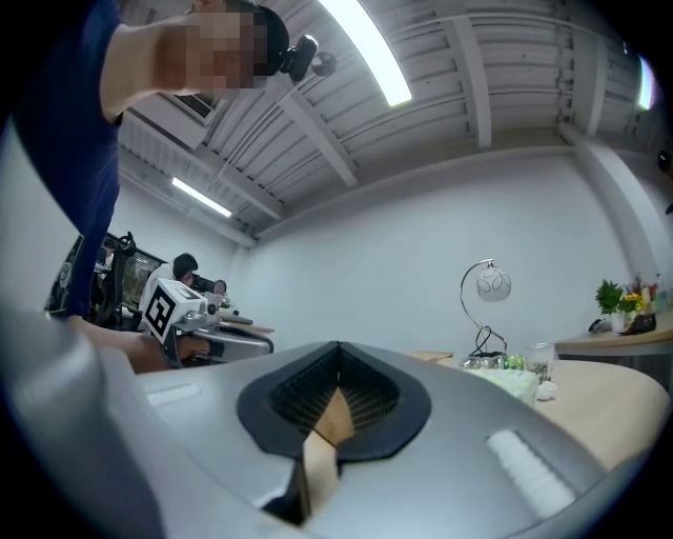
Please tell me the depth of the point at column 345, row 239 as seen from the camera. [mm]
1835
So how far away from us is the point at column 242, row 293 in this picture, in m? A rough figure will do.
2.89
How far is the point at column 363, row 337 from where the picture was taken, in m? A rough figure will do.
1.32
